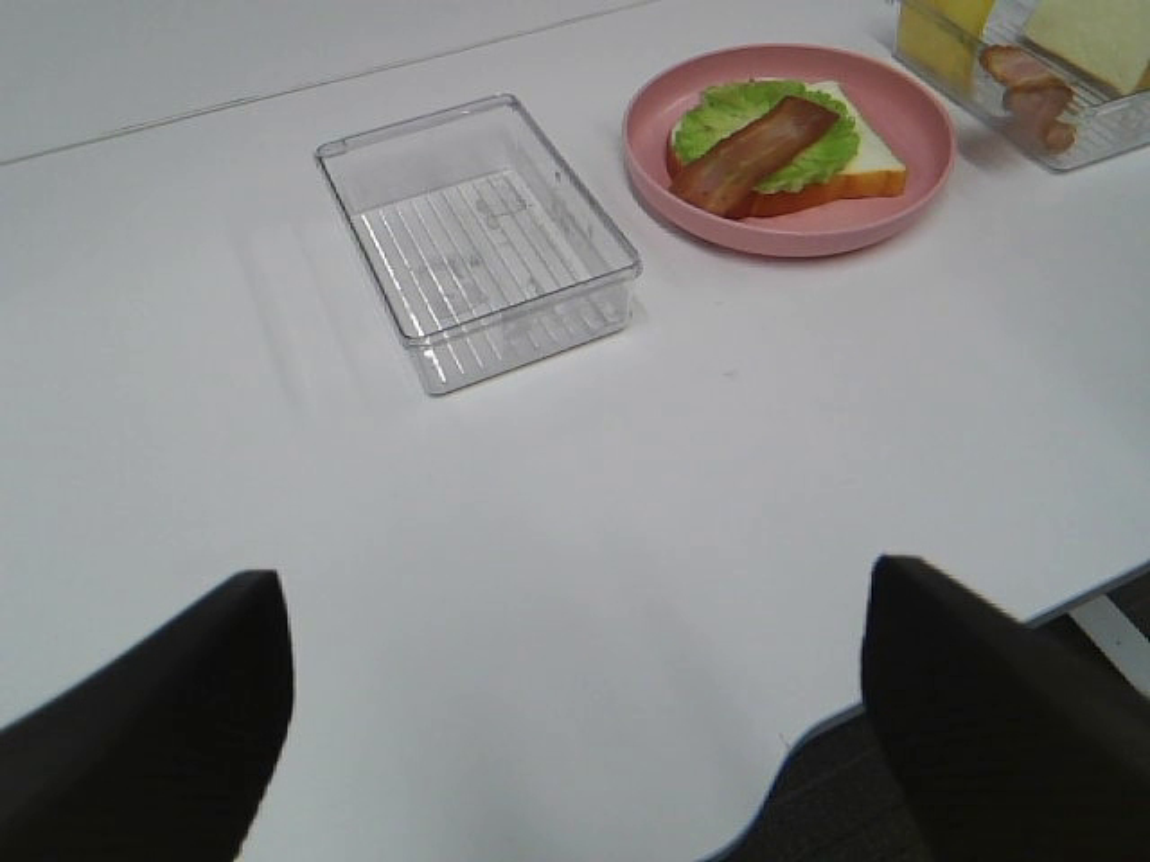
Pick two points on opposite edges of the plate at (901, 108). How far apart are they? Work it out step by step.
True size ~ 20.2 cm
Opposite edges: (626, 150), (955, 150)
Size in pixels = 955 - 626 = 329 px
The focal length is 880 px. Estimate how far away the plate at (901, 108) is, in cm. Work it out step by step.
Depth = focal length * true size / size in pixels = 880 * 20.2 / 329 = 54.0 cm
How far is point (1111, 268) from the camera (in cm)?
51.5
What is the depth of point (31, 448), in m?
0.455
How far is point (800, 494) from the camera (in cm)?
42.0
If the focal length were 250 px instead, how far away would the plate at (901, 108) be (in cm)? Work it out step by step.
Depth = focal length * true size / size in pixels = 250 * 20.2 / 329 = 15.3 cm
